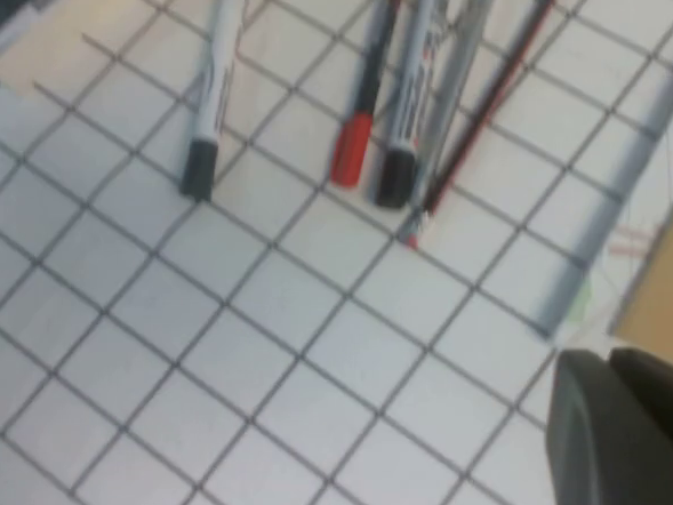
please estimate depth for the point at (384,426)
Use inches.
12.7 in

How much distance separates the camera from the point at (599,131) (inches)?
14.0 in

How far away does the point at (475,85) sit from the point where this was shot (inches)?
14.6 in

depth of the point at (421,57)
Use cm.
36.7 cm

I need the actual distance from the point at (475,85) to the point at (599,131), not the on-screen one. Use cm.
6.8 cm

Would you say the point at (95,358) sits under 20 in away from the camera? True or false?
true

